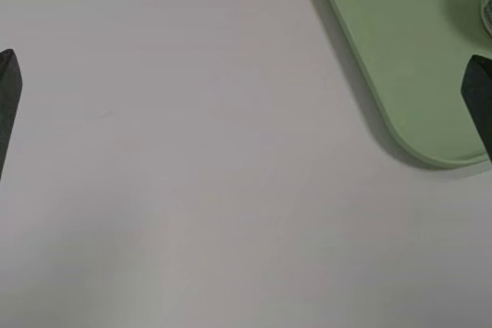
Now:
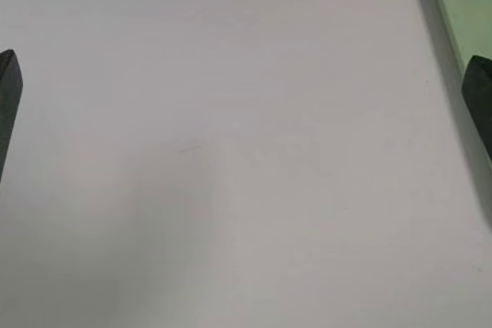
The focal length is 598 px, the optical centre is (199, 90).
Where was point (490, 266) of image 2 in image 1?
[381, 175]
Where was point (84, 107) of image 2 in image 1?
out of view
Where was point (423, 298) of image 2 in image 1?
[330, 212]
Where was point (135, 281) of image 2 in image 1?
[70, 241]
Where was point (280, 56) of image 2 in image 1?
[179, 23]
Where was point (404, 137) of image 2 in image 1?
[297, 79]
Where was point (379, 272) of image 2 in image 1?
[290, 196]
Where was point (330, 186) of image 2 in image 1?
[238, 130]
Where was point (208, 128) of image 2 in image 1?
[121, 94]
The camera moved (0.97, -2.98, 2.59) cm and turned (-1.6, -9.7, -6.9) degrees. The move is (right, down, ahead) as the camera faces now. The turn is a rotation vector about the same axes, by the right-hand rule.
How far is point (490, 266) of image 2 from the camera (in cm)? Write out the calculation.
Match in image 1: (381, 175)
Lens distortion: small
Without the rotation = (381, 175) rotated by (1.6, 9.7, 6.9) degrees = (486, 192)
Disparity in y = 192 − 266 = -74 px
Pixels from centre = 192 − 90 = 102 px
Depth = (focal length × move down − pixels from centre × move ahead) ÷ disparity = (598 × (-2.98) − 102 × 2.59) ÷ (-74) = (-1782.04 − 264.18) ÷ (-74) = -2046.22 ÷ (-74) = 27.7 cm
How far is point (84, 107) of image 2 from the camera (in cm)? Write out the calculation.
Match in image 1: out of view, so can't triangulate
Depth ≈ 34.6 cm
